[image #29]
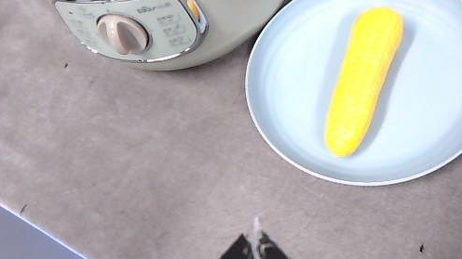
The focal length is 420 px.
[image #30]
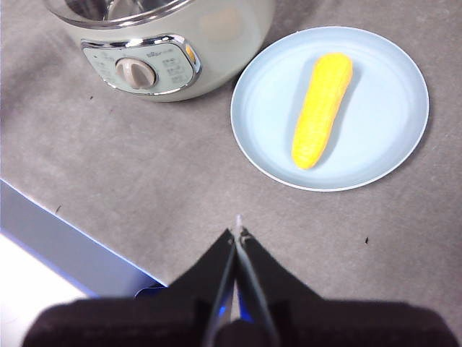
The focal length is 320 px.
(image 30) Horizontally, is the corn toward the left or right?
right
